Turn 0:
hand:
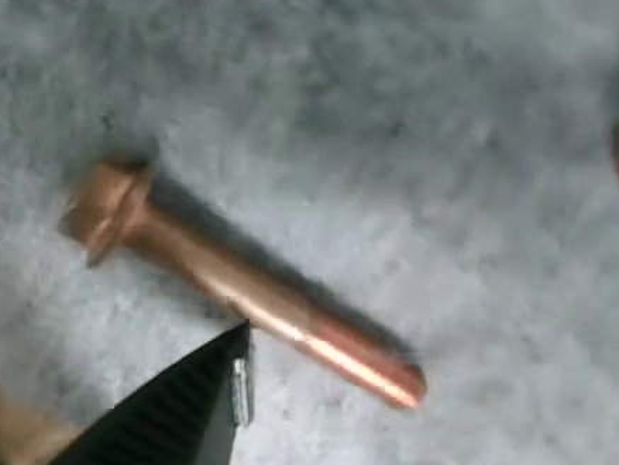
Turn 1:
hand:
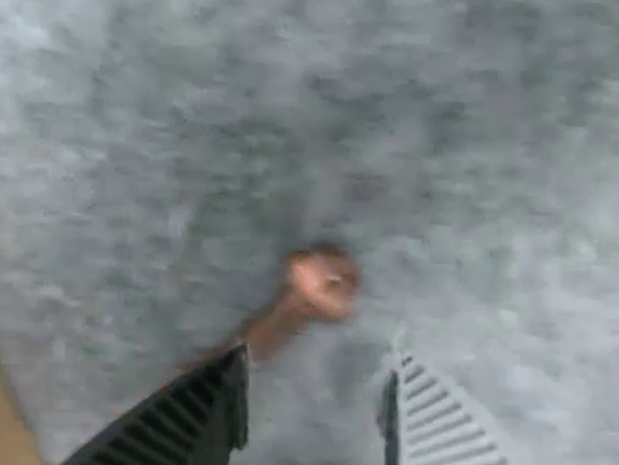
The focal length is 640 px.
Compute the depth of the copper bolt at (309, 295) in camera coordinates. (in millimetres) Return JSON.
{"estimate_mm": 150}
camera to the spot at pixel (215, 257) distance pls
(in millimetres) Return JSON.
{"estimate_mm": 164}
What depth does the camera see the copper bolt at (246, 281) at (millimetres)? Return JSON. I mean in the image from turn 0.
{"estimate_mm": 119}
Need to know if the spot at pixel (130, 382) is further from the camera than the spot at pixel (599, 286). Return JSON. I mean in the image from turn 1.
{"estimate": true}
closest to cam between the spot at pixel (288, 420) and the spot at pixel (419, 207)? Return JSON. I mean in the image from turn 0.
{"estimate": "spot at pixel (419, 207)"}
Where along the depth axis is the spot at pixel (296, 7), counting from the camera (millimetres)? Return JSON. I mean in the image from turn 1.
{"estimate_mm": 137}
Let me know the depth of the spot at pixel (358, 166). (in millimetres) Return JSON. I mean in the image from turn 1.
{"estimate_mm": 149}
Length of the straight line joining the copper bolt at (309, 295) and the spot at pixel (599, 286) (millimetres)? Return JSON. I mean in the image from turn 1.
{"estimate_mm": 67}
